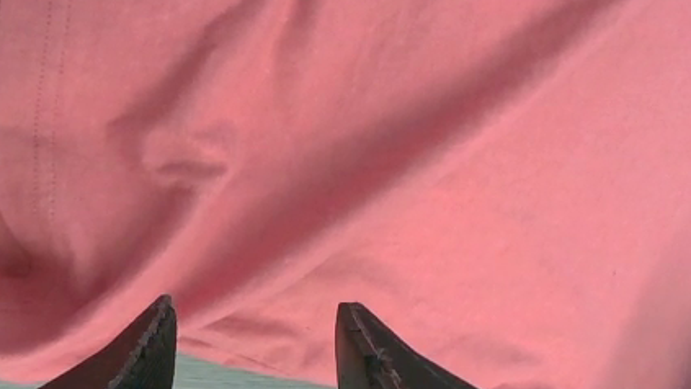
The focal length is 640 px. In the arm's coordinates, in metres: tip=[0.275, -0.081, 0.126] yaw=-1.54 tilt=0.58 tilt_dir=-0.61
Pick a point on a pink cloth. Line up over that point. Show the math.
Pink cloth: at (453, 80)
Going straight down, the gripper lands at: (166, 178)
Error right in the picture ≈ 0.131 m
Error up in the picture ≈ 0.022 m
Picture right, in the arm's axes = (cos(yaw), sin(yaw)) = (cos(-1.54), sin(-1.54)) = (0.031, -1.000)
Picture up, in the arm's axes = (-sin(yaw), cos(yaw)) = (1.000, 0.031)
Move = error right · picture right + error up · picture up = 0.131 · (0.031, -1.000) + 0.022 · (1.000, 0.031) = (0.026, -0.130) m
Goal = tip + move = (0.275, -0.081) + (0.026, -0.130) = (0.301, -0.211) m
Distance to move = √(0.026² + (-0.130)²) = 0.133 m
Lined up before moving (within 0.02 m)? 0.133 ≥ 0.02, so no
